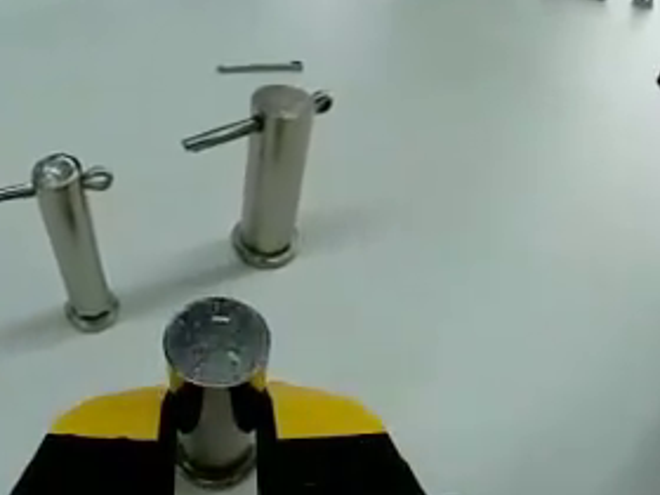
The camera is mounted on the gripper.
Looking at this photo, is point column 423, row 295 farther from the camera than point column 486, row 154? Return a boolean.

false

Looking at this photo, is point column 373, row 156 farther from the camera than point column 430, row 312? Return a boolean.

true

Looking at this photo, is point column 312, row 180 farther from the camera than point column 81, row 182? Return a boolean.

true

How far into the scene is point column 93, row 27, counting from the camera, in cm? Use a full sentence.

Point column 93, row 27 lies at roughly 29.5 cm from the camera.

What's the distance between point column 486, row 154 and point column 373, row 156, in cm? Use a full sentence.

From point column 486, row 154 to point column 373, row 156 it is 6.9 cm.

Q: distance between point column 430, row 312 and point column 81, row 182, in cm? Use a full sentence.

The direct distance between point column 430, row 312 and point column 81, row 182 works out to 13.0 cm.

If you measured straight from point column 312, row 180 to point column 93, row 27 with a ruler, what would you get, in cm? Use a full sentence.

Point column 312, row 180 and point column 93, row 27 sit about 20.9 cm from each other.

